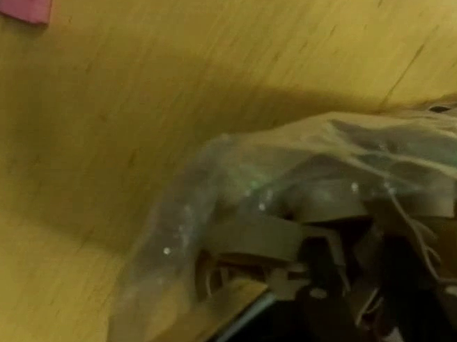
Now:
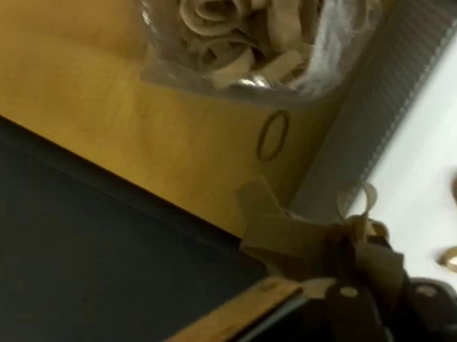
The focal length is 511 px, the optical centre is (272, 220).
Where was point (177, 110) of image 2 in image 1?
hidden
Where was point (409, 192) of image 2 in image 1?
out of view
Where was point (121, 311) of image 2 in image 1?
out of view
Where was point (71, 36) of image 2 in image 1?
[40, 239]
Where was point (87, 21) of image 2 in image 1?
[64, 222]
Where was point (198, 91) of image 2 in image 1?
hidden
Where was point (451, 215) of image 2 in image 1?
out of view
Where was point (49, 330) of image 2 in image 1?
out of view
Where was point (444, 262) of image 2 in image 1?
out of view
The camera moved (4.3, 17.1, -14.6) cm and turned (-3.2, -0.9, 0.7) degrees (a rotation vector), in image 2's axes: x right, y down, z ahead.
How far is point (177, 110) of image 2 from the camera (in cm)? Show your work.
In image 1: hidden, so can't triangulate
Depth by eye ≈ 51.6 cm
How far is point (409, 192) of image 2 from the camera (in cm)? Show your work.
In image 1: out of view, so can't triangulate
Depth by eye ≈ 37.8 cm
